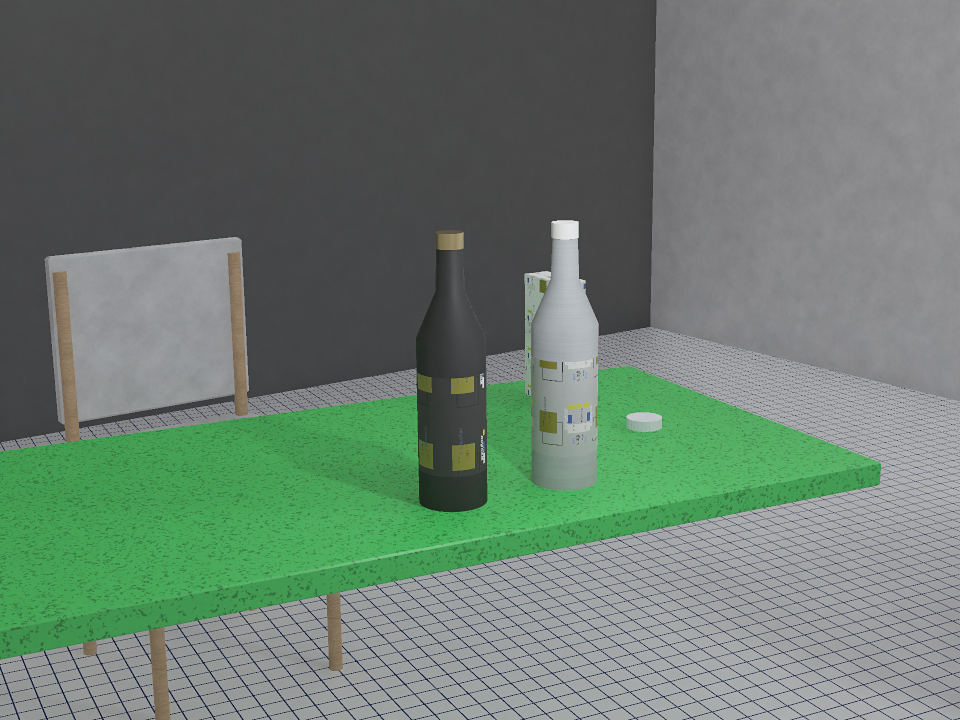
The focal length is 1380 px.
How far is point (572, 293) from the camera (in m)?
1.537
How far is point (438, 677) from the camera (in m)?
2.814
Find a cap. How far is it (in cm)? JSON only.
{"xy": [644, 422], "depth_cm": 179.4}
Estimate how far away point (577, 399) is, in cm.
155.0
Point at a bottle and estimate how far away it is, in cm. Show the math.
Location: (451, 390)
Edge pixels: (448, 230), (453, 511)
Apparent span = sqrt((453 - 448)**2 + (511 - 230)**2) = 281 px
Actual span ~ 30.5 cm
Distance = focal length * actual span / apparent span = 1380 * 30.5 / 281 = 149.8 cm
